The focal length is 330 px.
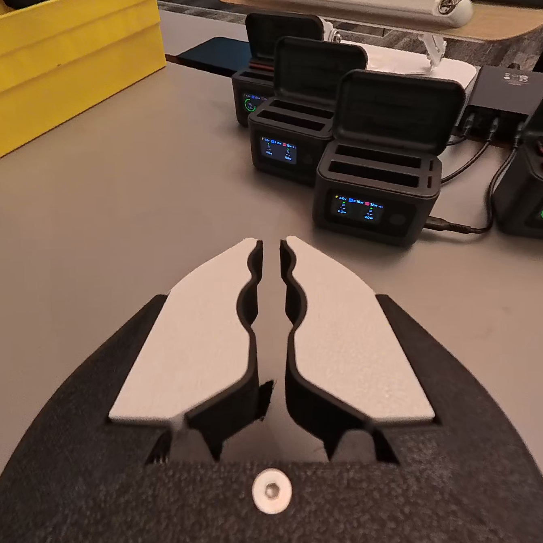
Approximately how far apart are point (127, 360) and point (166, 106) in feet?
1.26

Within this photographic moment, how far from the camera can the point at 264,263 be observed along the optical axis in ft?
0.75

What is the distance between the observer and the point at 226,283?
100 mm

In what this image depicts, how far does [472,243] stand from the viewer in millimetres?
230

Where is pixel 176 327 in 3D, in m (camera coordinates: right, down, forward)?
(-0.025, 0.014, 0.085)

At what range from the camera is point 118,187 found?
0.952 ft

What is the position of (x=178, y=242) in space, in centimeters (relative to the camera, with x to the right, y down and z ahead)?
(-7.1, -2.3, 24.5)

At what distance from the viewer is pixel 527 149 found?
0.21 m

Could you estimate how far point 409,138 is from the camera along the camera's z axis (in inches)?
8.70

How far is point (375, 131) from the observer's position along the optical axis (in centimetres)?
22.6

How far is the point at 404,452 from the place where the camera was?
0.06m

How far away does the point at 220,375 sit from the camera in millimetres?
72

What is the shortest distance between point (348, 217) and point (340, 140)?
0.06 meters

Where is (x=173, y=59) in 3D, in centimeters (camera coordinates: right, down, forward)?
(-14.9, -32.1, 48.1)

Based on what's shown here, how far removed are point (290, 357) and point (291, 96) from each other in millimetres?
264

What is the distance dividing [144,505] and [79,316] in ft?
0.63
